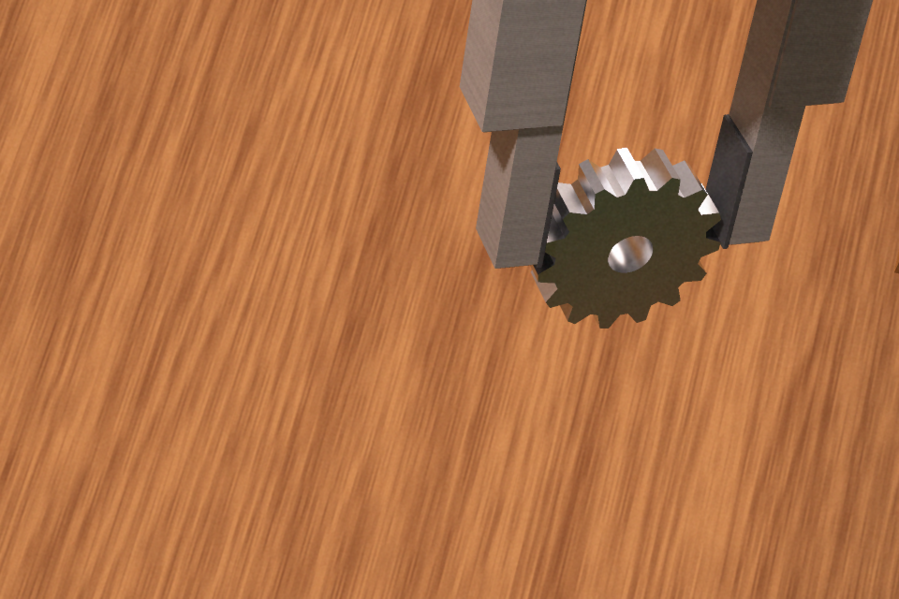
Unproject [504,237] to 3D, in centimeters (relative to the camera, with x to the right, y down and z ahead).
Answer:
(1.5, -1.7, 63.2)

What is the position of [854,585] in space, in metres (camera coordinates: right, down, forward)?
(0.339, 0.239, 1.892)

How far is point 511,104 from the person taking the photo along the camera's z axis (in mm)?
600

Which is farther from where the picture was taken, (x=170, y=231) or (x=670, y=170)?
(x=170, y=231)

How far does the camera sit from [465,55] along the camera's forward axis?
0.610 metres

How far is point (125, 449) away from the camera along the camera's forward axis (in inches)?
76.23

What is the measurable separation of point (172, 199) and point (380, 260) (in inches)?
7.72

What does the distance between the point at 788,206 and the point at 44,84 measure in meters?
0.685

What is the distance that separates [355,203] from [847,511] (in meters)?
0.510

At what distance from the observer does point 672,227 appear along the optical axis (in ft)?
2.141

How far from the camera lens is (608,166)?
25.50 inches

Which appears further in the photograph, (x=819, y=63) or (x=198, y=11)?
(x=198, y=11)

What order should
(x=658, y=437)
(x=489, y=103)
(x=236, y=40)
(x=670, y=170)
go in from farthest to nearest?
(x=236, y=40)
(x=658, y=437)
(x=670, y=170)
(x=489, y=103)

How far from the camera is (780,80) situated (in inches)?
24.50

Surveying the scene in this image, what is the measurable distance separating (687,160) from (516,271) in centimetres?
19.0

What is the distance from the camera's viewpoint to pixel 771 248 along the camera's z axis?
2009mm

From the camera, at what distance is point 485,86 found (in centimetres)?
59.7
